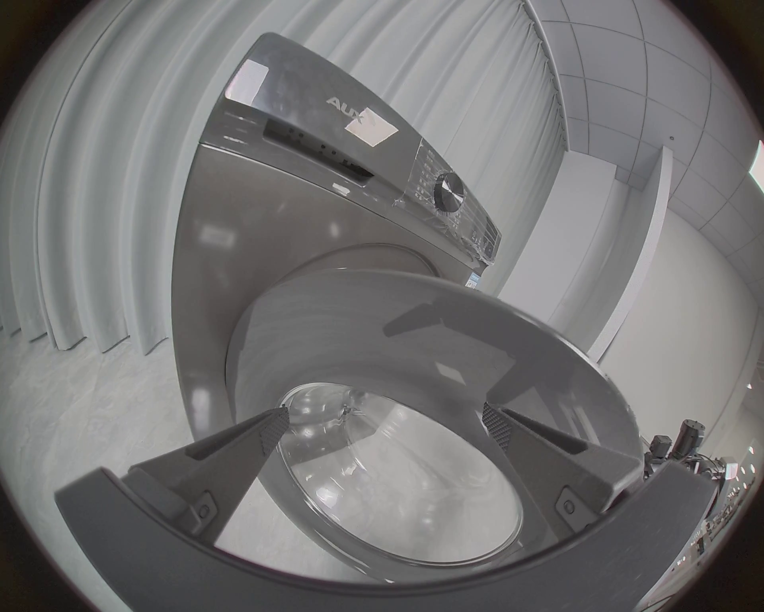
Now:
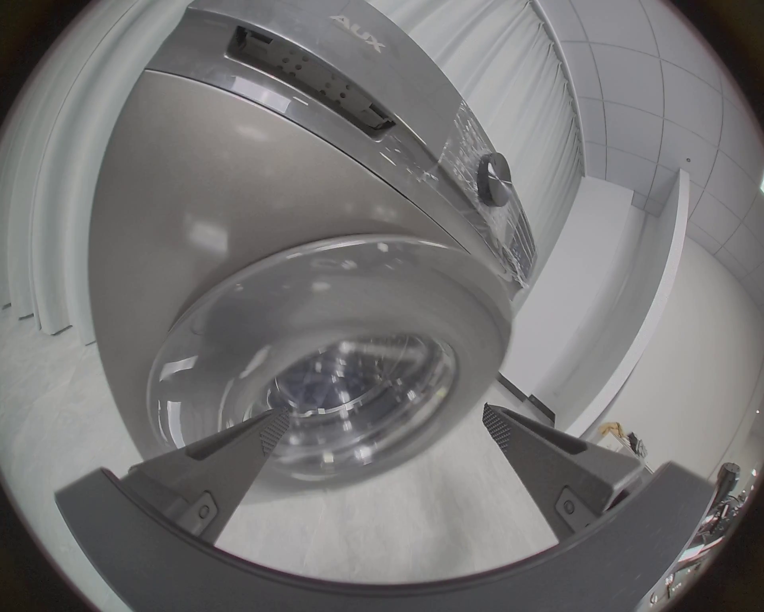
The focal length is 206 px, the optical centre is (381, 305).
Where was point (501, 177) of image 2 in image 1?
[454, 190]
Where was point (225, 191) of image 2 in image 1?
[275, 228]
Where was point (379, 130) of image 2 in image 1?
[364, 176]
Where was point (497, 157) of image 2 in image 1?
[450, 176]
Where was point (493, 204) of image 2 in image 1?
[447, 210]
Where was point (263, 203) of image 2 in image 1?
[298, 233]
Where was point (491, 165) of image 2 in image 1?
[445, 182]
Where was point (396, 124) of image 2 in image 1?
[374, 175]
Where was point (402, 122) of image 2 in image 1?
[377, 173]
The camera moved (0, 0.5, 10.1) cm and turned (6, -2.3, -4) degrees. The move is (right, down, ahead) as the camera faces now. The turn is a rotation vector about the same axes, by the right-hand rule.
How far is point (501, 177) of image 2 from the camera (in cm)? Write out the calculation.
Same point in image 1: (454, 190)
Lens distortion: too large to triangulate
Depth by eye ≈ 18.2 cm
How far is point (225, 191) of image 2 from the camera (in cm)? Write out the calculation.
Same point in image 1: (275, 228)
Lens distortion: too large to triangulate
Depth by eye ≈ 9.5 cm
